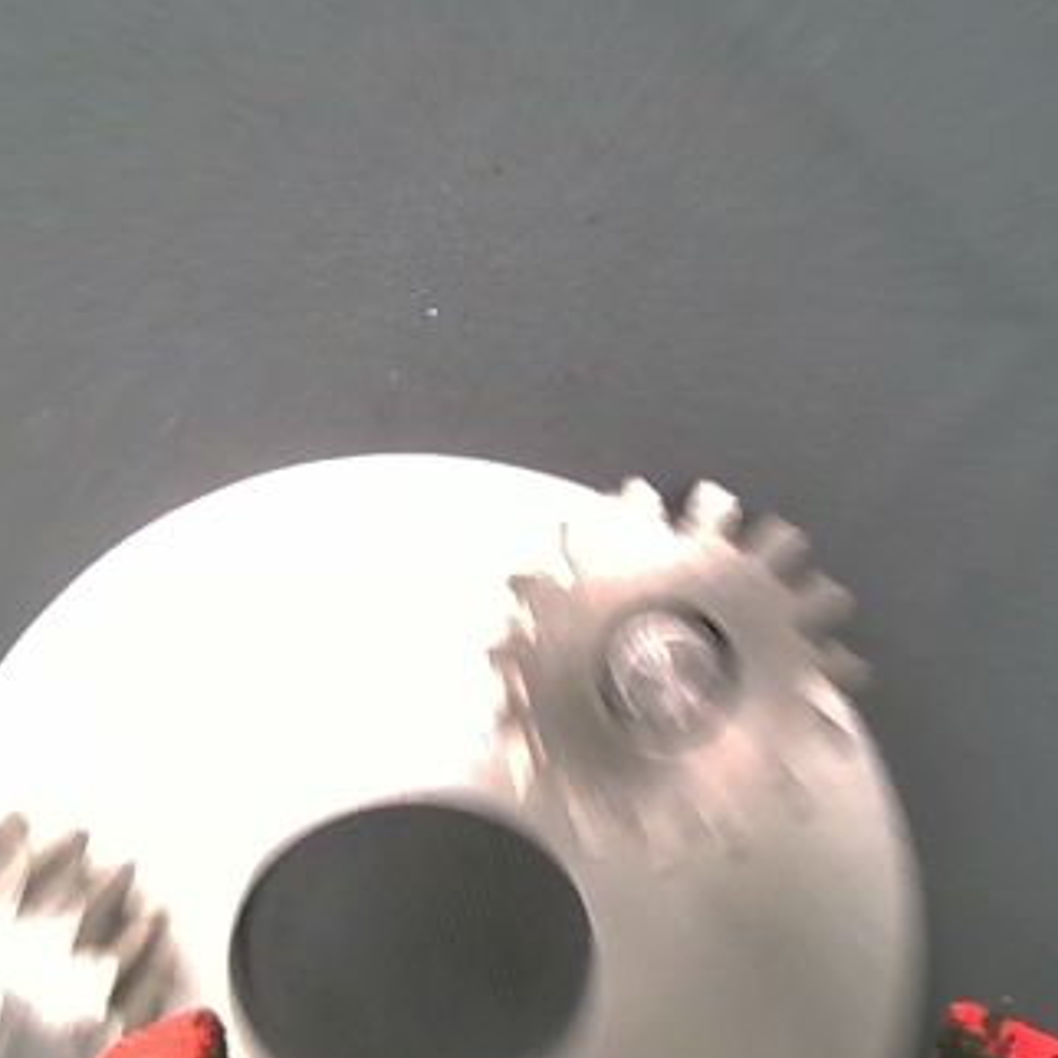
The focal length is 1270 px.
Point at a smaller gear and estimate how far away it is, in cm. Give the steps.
Position in the image: (678, 675)
Edges: (658, 495), (698, 837)
Span in pixels = √((698 - 658)² + (837 - 495)²) = 344 px
True span ≈ 4.4 cm
Depth = focal length × true span / span in pixels = 1270 × 4.4 / 344 = 16.2 cm
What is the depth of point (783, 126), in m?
0.152
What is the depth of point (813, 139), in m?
0.152
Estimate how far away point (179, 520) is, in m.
0.154
